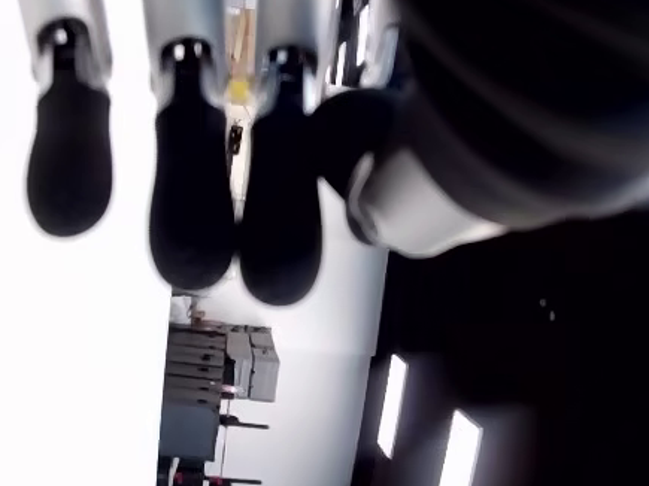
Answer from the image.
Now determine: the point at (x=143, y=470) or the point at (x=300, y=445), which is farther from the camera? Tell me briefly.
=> The point at (x=300, y=445) is further away.
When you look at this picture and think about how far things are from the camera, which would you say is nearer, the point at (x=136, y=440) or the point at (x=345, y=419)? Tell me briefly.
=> The point at (x=136, y=440) sits closer.
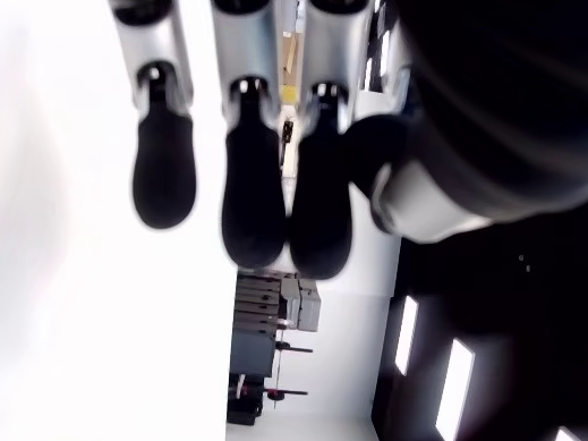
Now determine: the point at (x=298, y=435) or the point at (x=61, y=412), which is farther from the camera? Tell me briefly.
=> The point at (x=298, y=435) is further away.
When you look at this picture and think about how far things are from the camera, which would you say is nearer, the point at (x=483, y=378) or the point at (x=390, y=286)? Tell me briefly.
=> The point at (x=483, y=378) sits closer.
